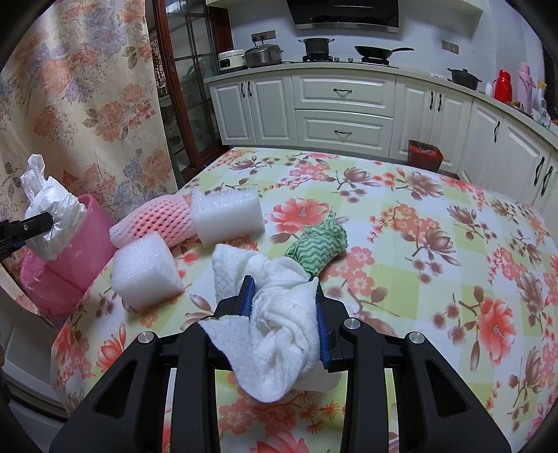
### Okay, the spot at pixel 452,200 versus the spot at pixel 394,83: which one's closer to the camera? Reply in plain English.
Pretty sure it's the spot at pixel 452,200.

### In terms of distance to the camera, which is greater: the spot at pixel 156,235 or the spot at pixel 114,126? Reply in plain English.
My answer is the spot at pixel 114,126.

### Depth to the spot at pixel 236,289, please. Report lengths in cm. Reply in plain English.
It's roughly 11.9 centimetres from the lens.

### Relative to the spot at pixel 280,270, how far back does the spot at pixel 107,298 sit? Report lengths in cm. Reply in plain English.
9.1 centimetres farther.

